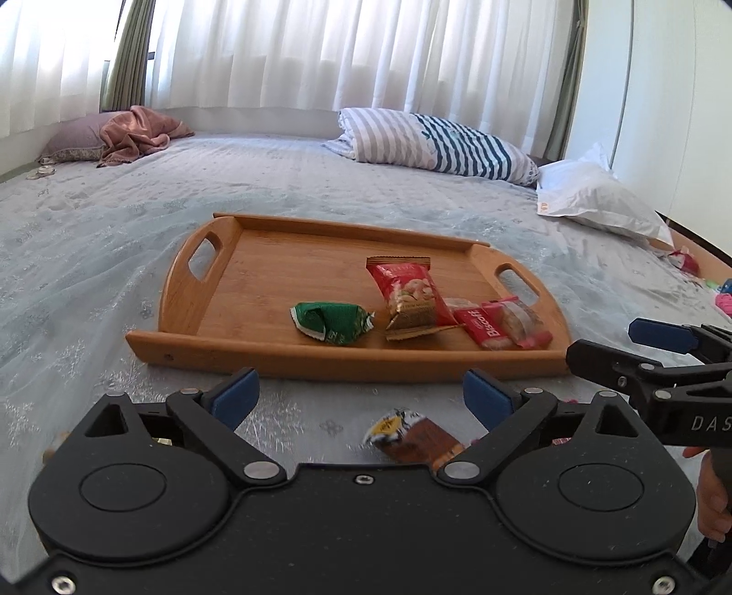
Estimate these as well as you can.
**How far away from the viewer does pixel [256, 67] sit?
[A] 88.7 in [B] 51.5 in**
[B] 51.5 in

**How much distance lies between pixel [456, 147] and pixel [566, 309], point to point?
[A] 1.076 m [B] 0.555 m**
[A] 1.076 m

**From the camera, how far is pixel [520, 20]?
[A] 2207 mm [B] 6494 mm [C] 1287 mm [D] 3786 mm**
[C] 1287 mm

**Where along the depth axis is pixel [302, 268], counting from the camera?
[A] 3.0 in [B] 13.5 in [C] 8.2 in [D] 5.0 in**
[B] 13.5 in

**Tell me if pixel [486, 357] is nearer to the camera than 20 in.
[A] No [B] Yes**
[B] Yes

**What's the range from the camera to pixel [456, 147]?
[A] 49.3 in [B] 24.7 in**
[A] 49.3 in

